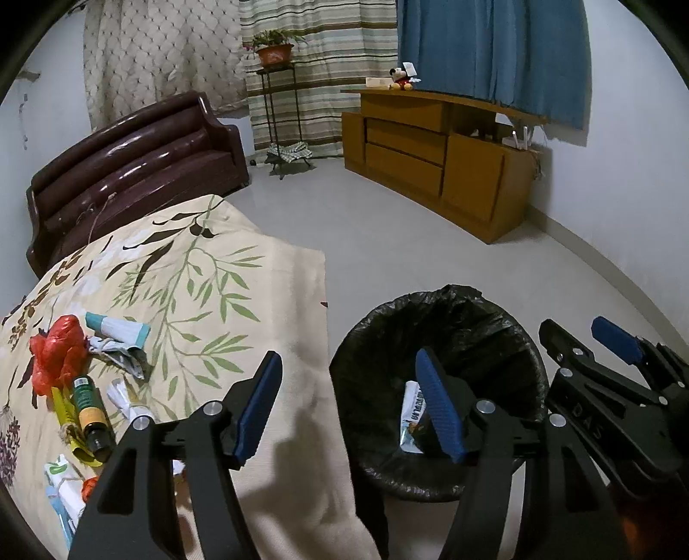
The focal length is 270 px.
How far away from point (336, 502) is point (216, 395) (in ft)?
0.295

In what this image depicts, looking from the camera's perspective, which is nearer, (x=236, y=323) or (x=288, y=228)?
(x=236, y=323)

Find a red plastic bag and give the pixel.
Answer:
(60, 349)

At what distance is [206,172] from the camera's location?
5.142ft

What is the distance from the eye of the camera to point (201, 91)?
1.628 meters

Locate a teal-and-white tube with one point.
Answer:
(119,330)

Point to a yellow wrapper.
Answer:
(65, 416)

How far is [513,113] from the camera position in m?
0.794

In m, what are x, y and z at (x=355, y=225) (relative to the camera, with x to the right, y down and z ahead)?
(0.037, -0.333, 1.359)

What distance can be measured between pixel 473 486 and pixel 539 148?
1.733 m

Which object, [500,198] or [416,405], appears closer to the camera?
[416,405]

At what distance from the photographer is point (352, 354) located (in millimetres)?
298

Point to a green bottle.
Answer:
(88, 412)

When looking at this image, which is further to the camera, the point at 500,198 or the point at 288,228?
the point at 288,228

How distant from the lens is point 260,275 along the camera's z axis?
203 millimetres

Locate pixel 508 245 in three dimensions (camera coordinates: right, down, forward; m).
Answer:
(0.839, -0.233, 1.194)

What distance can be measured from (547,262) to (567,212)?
15.68 inches

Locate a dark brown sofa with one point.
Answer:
(129, 168)

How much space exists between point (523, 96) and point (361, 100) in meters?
1.013

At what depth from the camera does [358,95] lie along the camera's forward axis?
5.876 feet

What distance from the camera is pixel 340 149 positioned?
2.166 meters

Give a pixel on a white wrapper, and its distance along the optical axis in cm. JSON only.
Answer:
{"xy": [411, 414], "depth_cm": 30.7}

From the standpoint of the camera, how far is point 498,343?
283 mm
